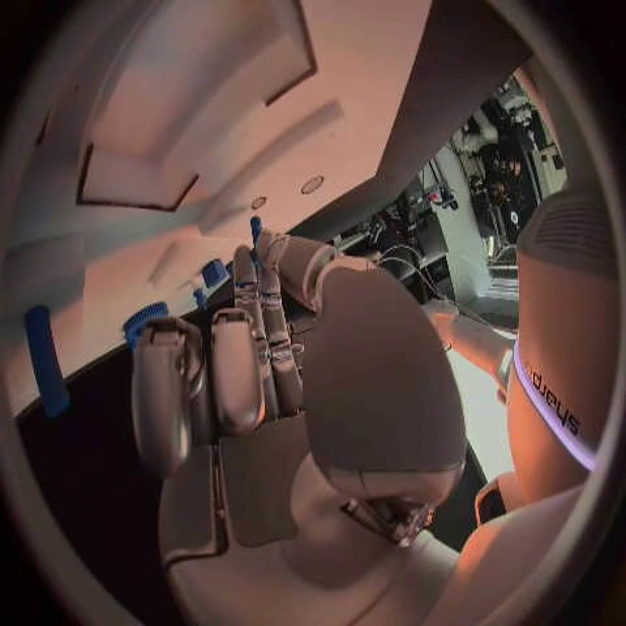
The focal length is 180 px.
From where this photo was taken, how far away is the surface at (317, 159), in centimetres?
Around 10.9 cm.
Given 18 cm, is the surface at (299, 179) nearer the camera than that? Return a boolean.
true
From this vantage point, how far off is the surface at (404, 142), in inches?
5.7 in.
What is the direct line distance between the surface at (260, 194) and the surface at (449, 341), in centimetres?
Straight line: 57.4 cm.
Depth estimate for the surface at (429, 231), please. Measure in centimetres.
About 121.4 cm from the camera.
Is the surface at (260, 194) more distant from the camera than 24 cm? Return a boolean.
false
